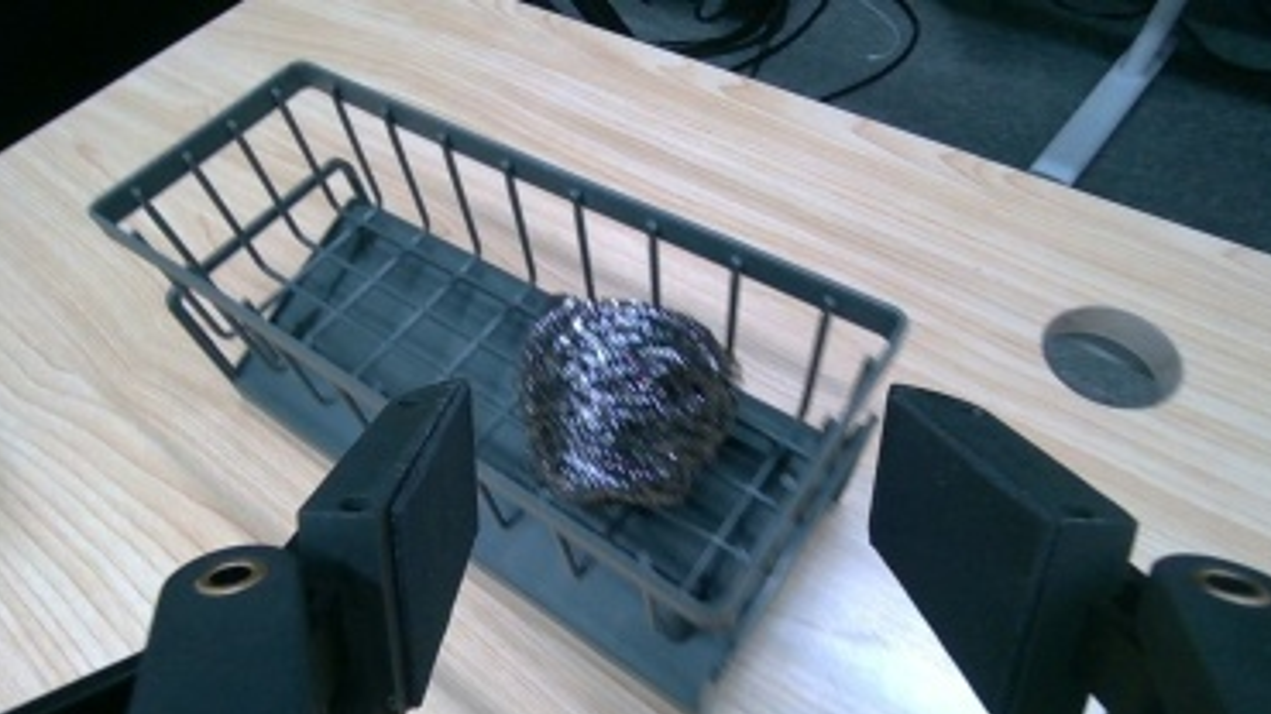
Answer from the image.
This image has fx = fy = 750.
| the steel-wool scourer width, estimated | 6 centimeters |
